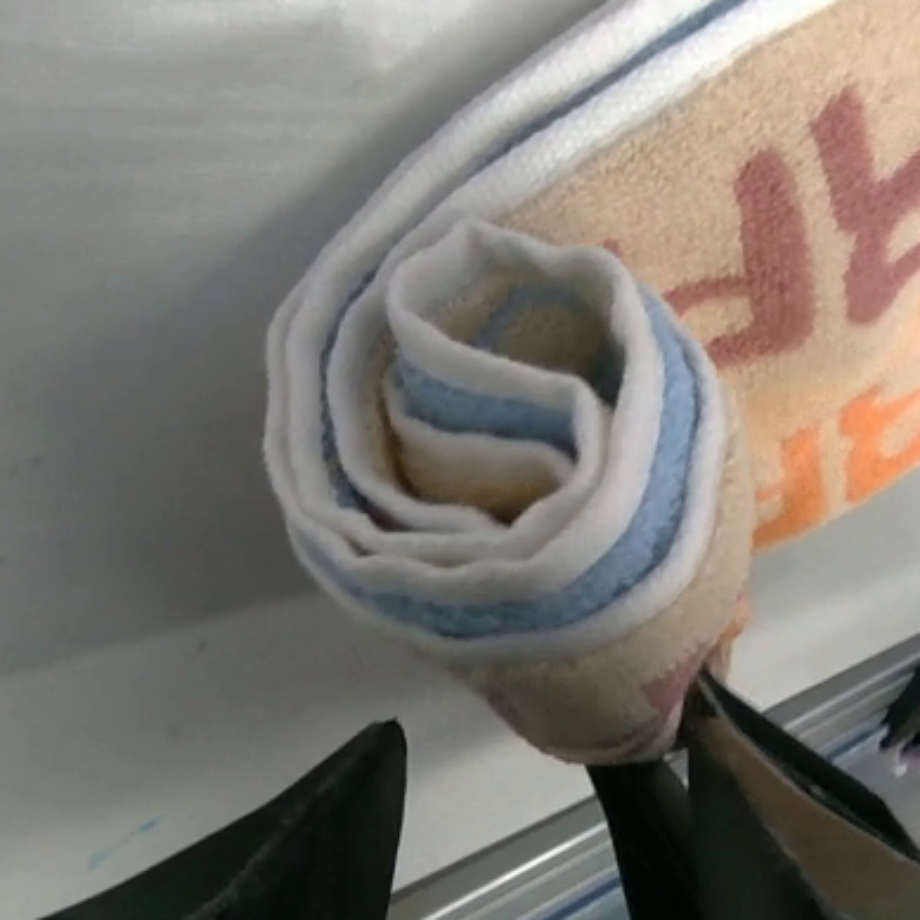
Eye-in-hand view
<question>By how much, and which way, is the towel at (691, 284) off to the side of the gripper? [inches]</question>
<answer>0.9 in right</answer>
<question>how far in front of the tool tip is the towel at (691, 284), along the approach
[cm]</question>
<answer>4.8 cm</answer>
